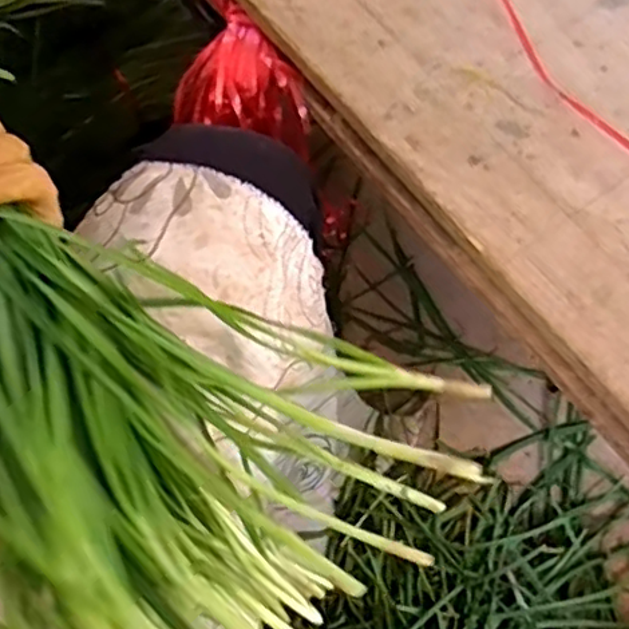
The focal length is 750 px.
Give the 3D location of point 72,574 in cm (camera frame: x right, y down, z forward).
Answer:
(-7.8, 8.4, 23.8)

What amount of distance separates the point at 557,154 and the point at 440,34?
10.7cm

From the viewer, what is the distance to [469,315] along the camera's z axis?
812 mm

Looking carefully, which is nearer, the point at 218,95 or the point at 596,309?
the point at 596,309

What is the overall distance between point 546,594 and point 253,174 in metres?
0.494

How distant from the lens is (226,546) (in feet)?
1.059

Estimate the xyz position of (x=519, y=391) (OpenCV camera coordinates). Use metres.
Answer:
(0.214, 0.081, 0.788)

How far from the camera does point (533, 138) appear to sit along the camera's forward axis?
1.437 ft

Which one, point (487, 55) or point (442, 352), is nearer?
point (487, 55)

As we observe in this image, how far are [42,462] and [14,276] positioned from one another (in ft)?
0.285

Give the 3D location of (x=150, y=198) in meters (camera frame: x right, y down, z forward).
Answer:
(-0.080, -0.056, 0.366)

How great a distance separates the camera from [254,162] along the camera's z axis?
0.401 metres

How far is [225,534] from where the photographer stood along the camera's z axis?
1.061ft

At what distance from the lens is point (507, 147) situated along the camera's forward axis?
1.422ft

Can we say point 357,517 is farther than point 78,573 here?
Yes

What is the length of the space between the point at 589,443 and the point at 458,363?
0.153 m

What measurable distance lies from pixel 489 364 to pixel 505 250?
41.0cm

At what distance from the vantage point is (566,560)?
0.709 meters

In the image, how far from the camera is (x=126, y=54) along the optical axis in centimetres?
74.4

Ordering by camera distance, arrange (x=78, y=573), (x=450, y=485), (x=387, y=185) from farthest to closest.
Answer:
(x=450, y=485) > (x=387, y=185) > (x=78, y=573)

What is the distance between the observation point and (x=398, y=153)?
425 mm

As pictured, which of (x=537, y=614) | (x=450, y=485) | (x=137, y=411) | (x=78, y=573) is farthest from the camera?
(x=450, y=485)
